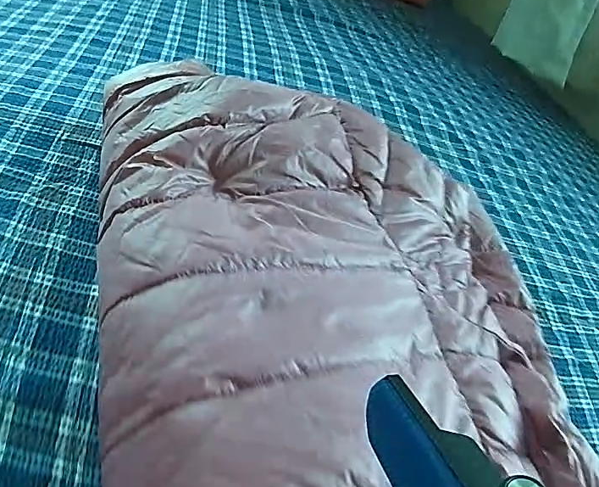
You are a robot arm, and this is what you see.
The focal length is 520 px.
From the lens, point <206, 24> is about 67.0cm away.
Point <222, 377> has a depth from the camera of 18.3cm.
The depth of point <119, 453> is 17.1cm.
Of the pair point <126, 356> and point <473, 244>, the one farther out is point <473, 244>.
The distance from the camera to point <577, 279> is 51.4cm.
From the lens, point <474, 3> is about 156.0cm away.
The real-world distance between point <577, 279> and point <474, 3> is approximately 136.3cm.
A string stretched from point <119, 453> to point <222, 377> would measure 4.7cm.
